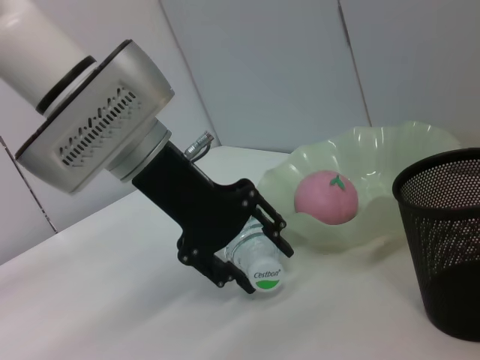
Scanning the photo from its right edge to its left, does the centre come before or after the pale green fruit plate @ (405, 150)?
after
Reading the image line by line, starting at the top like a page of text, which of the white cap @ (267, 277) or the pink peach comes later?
the white cap
